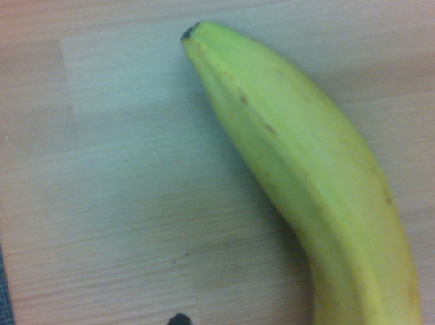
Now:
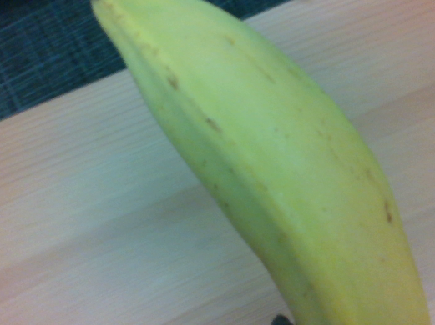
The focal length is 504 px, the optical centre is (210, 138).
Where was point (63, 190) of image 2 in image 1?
[311, 3]
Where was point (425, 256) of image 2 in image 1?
out of view
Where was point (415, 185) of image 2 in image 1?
out of view
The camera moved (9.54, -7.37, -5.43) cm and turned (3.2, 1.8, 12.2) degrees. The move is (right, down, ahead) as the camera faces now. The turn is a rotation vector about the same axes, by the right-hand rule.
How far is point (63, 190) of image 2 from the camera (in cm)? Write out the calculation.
Match in image 1: (311, 3)
Lens distortion: small
Corrected for the turn = (311, 3) rotated by (-3.2, -1.8, -12.2) degrees = (266, 17)
Parallax in x = 266 − 63 = 203 px
Pixels from centre = 266 − 210 = 56 px
Depth = (focal length × move right − pixels from centre × move ahead) ÷ parallax = (504 × 9.54 − 56 × (-5.43)) ÷ 203 = (4808.16 − (-304.08)) ÷ 203 = 5112.24 ÷ 203 = 25.2 cm
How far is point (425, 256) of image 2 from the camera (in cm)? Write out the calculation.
Match in image 1: out of view, so can't triangulate
Depth by eye ≈ 25.7 cm
